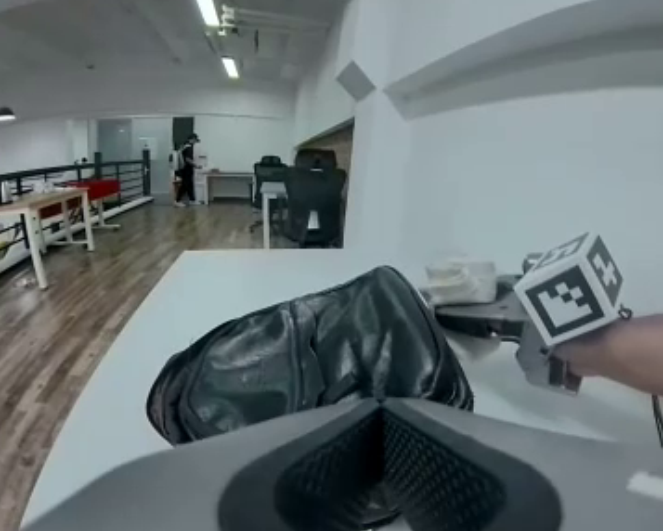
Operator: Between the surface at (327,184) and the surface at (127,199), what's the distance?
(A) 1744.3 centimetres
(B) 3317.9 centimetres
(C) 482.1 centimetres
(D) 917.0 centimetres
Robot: C
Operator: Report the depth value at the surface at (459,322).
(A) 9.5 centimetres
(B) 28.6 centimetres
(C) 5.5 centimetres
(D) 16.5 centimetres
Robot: B
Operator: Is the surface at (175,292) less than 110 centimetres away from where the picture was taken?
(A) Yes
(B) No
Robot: A
